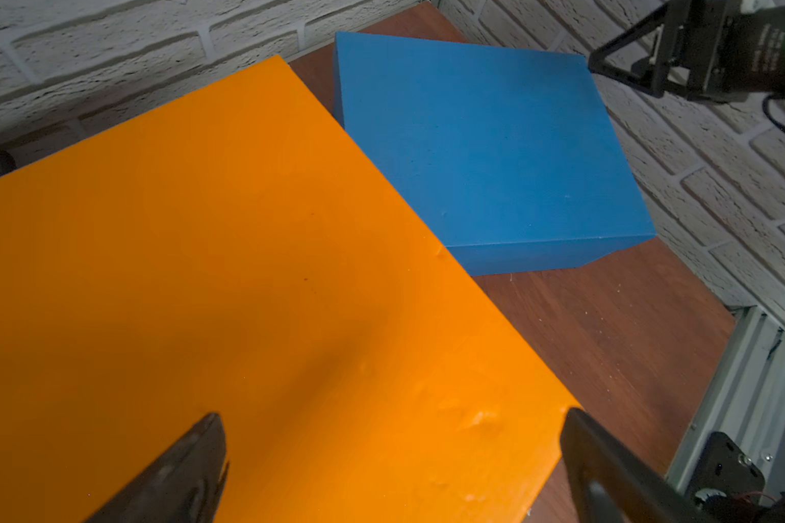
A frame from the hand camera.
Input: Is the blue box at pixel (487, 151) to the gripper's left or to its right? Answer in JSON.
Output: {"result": "right"}
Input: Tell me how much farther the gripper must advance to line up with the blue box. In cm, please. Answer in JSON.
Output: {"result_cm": 29.4}
